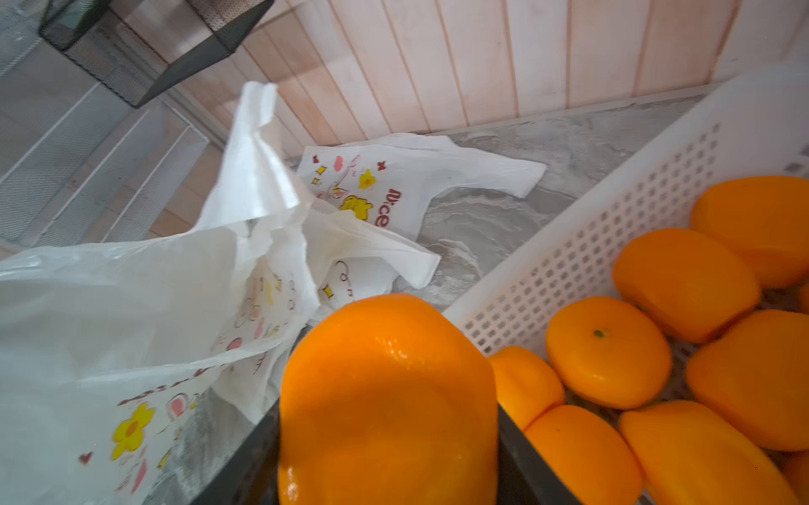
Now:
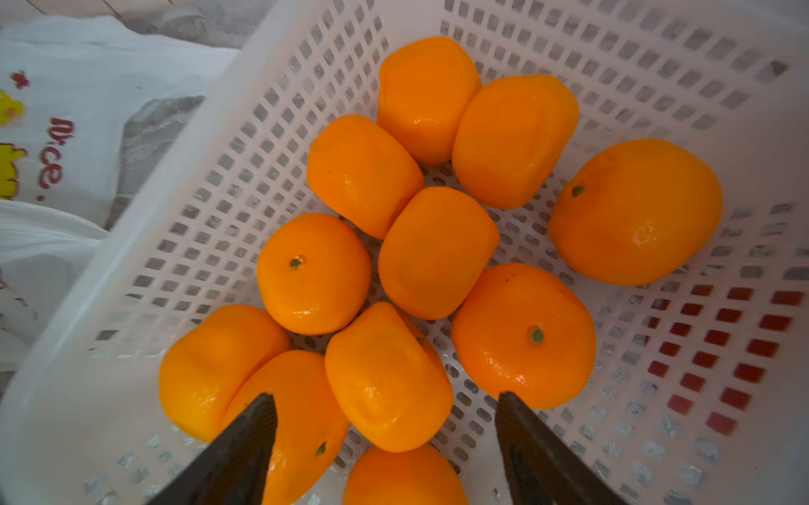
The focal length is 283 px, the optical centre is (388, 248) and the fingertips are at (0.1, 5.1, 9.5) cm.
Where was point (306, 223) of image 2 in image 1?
[612, 304]
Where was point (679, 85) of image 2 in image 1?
out of view
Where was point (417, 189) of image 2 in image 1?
[755, 306]
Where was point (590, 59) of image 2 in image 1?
out of view
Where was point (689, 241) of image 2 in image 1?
out of view
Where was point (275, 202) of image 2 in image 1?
[575, 280]
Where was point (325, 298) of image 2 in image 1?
[629, 374]
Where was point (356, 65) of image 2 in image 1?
[680, 188]
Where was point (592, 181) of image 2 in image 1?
out of view
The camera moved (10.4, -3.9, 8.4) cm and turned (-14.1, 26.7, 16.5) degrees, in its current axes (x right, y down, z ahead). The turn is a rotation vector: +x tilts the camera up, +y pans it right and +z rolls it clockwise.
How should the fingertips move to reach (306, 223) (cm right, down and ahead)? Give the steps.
Same point in image 1: (612, 304)
Lens distortion: small
With the camera's turn undone = (612, 304) rotated by (14.1, -26.7, -16.5) degrees = (444, 193)
Parallax in x = 444 − 306 = 138 px
Pixels from centre = 444 − 388 = 56 px
Depth = (focal length × move right − pixels from centre × move ahead) ÷ parallax = (283 × 10.4 − 56 × 8.4) ÷ 138 = (2943.2 − 470.4) ÷ 138 = 2472.8 ÷ 138 = 17.9 cm
Right of the camera = (x − centre x) × depth ÷ focal length = (306 − 388) × 17.9 ÷ 283 = -5.2 cm
Down from the camera = (y − centre y) × depth ÷ focal length = (223 − 248) × 17.9 ÷ 283 = -1.6 cm
From the fingertips = (right, down, depth) − fingertips = (-5.2, -1.6, 17.9) − (0.1, 5.1, 9.5) = (-5.3, -6.7, 8.4) cm
Between the fingers? no
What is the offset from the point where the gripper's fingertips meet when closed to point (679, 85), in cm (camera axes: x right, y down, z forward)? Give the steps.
Same point in image 1: out of view, so can't triangulate
Depth by eye ≈ 14.0 cm
Right of the camera ≈ 14.5 cm
Down from the camera ≈ -7.6 cm
From the fingertips = (right, down, depth) − fingertips = (14.5, -7.6, 14.0) − (0.1, 5.1, 9.5) = (14.4, -12.7, 4.5) cm
Between the fingers? no
